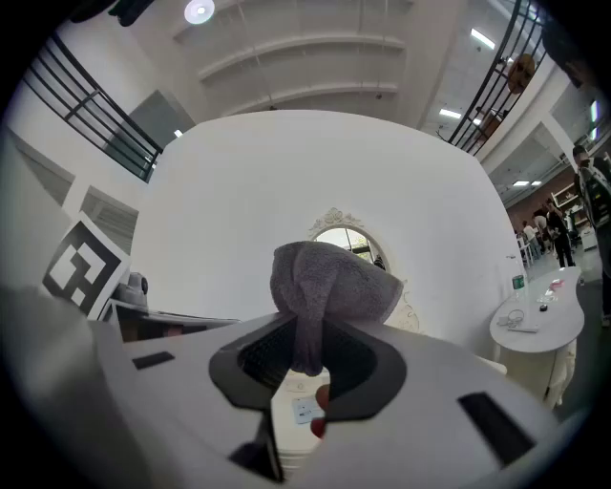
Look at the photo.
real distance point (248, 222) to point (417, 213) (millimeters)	1003
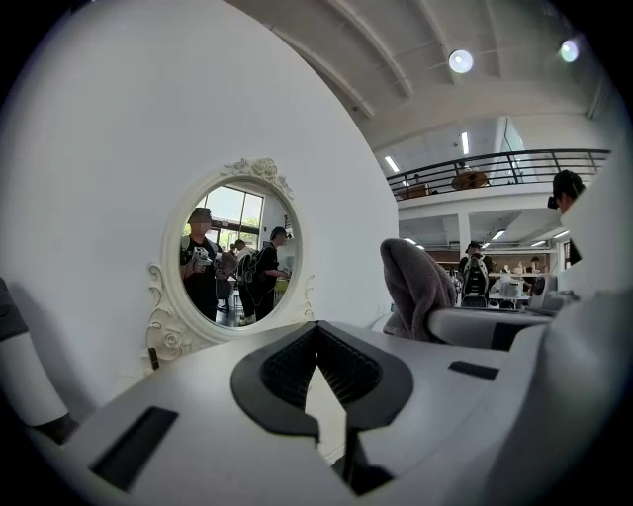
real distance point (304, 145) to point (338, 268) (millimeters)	674
